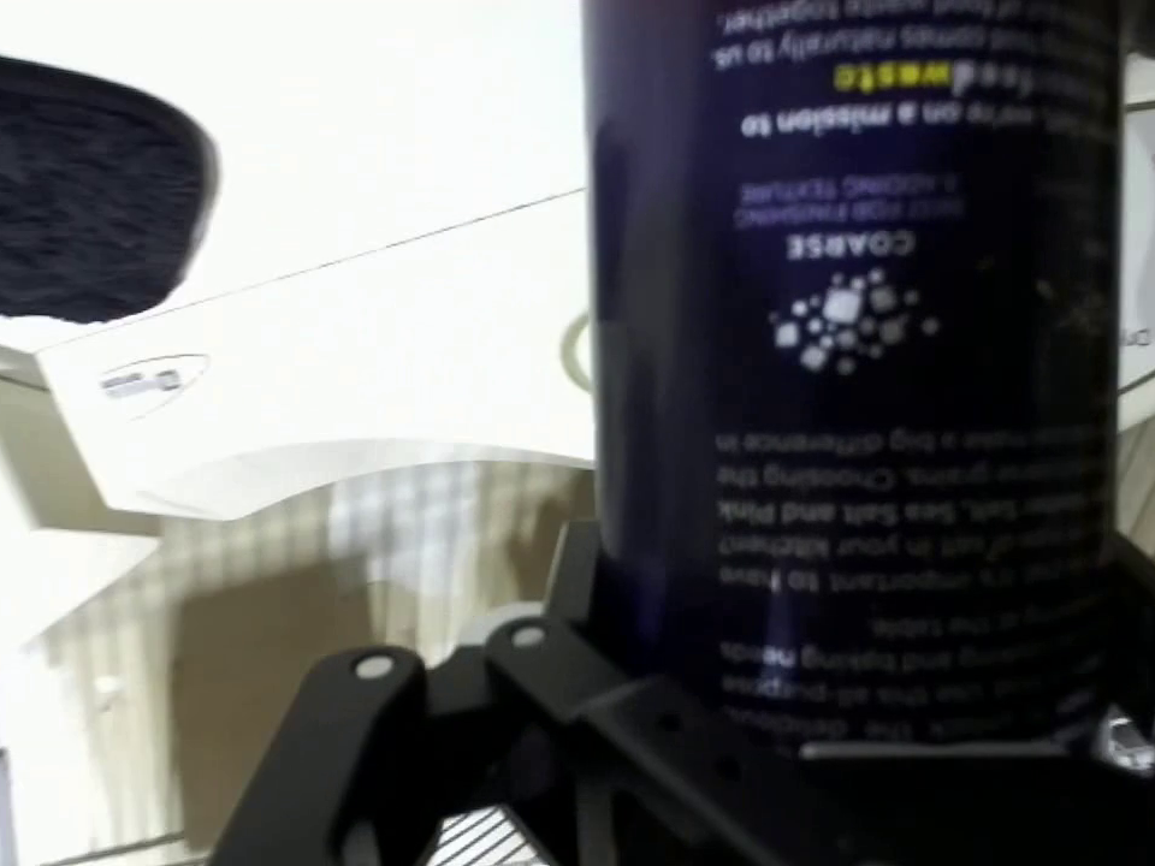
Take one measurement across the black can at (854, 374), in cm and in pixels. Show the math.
True size ≈ 7.0 cm
Endpoints: (597, 374), (1115, 374)
Size in pixels = 1115 − 597 = 518 px
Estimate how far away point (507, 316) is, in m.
0.41
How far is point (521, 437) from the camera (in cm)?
43.1
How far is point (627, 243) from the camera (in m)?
0.12
